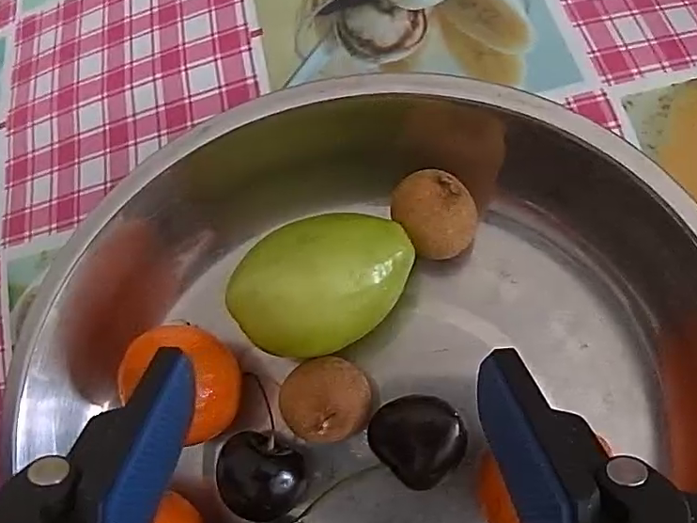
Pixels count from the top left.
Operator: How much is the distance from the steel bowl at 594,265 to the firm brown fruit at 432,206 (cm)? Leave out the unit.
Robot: 5.6
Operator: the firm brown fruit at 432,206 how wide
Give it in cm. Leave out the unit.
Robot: 2.2
